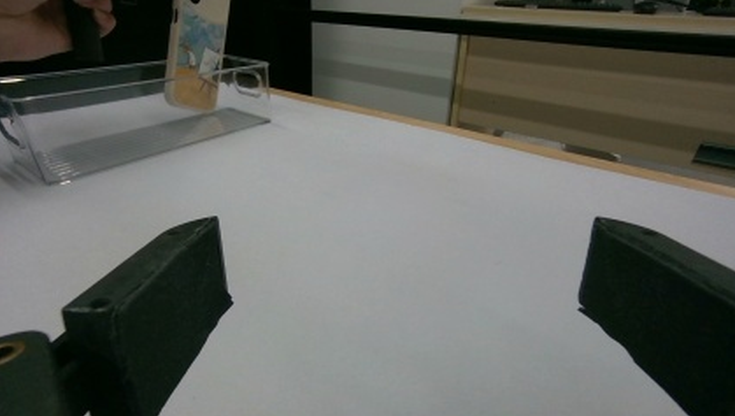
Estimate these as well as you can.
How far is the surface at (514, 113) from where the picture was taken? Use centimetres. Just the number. 144
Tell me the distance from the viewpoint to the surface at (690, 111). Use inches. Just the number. 45
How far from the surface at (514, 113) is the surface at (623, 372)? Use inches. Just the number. 55
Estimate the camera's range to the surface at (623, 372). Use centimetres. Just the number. 18
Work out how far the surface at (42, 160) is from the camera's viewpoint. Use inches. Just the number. 12
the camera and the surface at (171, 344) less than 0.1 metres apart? Yes
